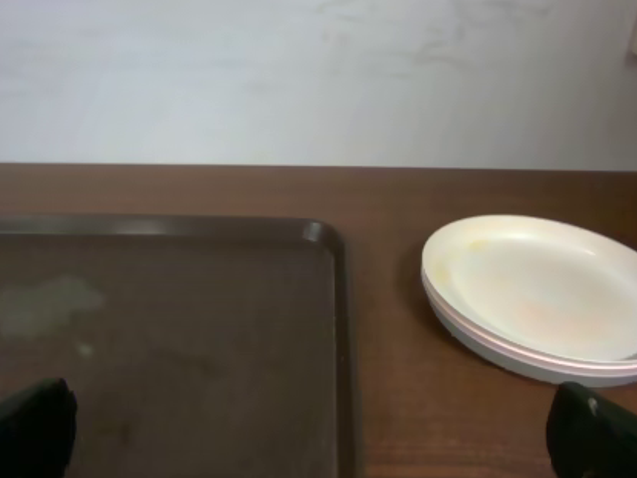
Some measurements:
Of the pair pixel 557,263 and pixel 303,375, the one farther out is pixel 557,263.
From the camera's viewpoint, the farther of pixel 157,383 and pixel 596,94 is pixel 596,94.
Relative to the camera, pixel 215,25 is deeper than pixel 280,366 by 20.8 centimetres.
